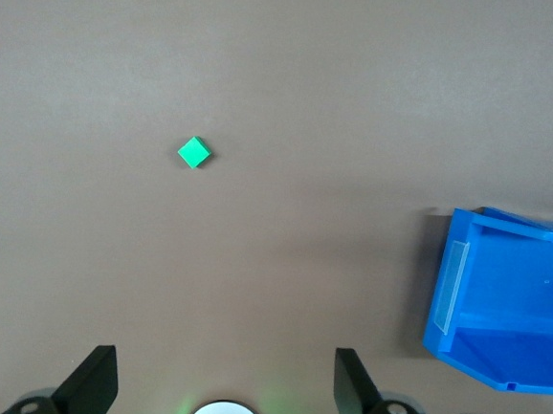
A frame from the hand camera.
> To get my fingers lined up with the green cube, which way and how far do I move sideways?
Maybe 73 mm left.
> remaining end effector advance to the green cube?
About 404 mm, forward only.
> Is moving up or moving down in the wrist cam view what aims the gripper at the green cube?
It has to go up to point at the green cube.
